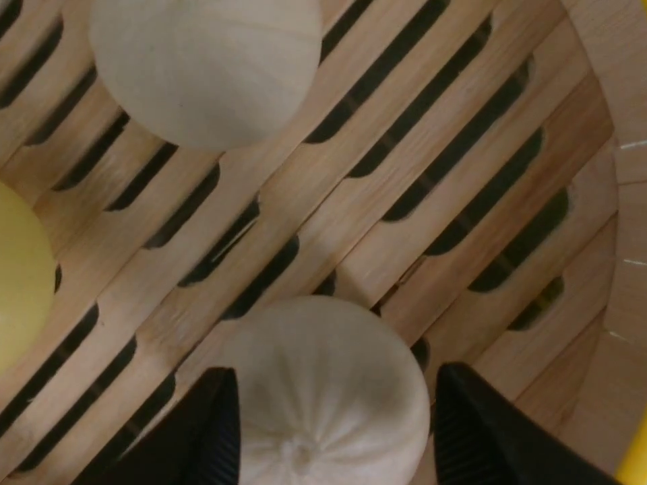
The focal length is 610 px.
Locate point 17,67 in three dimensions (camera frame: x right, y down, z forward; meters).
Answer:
(-0.082, -0.047, 0.163)

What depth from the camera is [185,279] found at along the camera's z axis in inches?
6.44

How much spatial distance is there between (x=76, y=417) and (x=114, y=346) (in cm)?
2.3

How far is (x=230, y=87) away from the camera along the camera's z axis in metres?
0.13

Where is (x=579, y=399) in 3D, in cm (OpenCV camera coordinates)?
(6.3, 3.8, 15.1)

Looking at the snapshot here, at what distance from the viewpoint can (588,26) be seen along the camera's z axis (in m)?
0.14

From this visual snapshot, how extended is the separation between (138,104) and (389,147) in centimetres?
6.3

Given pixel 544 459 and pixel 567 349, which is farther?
pixel 567 349

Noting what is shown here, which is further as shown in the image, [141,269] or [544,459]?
[141,269]

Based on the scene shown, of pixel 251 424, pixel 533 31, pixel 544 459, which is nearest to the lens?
pixel 544 459

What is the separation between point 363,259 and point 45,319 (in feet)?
0.27

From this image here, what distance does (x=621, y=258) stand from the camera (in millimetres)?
147

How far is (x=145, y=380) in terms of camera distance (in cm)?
16.4

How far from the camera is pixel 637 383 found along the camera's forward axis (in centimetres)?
12.8

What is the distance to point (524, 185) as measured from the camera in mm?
157

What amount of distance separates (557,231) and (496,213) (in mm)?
15

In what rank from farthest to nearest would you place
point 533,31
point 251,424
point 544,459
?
1. point 533,31
2. point 251,424
3. point 544,459

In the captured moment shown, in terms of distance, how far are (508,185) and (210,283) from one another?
8.2cm

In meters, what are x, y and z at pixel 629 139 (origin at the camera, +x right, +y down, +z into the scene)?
(0.069, -0.023, 0.141)

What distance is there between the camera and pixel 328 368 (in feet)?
0.42

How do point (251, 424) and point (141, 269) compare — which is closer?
point (251, 424)

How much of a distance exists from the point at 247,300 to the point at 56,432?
0.06 metres

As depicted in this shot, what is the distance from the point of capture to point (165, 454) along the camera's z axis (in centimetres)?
8.3
